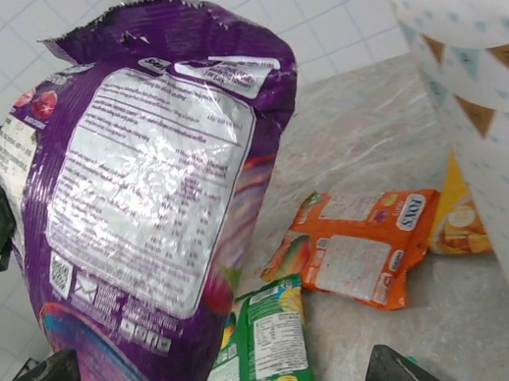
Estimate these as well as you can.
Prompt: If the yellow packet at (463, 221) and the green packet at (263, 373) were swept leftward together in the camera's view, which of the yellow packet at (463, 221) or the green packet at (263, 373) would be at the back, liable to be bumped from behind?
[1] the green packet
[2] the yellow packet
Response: [2] the yellow packet

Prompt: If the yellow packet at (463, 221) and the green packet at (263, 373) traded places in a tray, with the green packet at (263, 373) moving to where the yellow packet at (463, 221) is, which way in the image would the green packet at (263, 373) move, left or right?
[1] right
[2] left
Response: [1] right

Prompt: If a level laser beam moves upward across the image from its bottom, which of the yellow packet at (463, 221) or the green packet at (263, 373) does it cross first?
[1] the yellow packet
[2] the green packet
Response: [2] the green packet

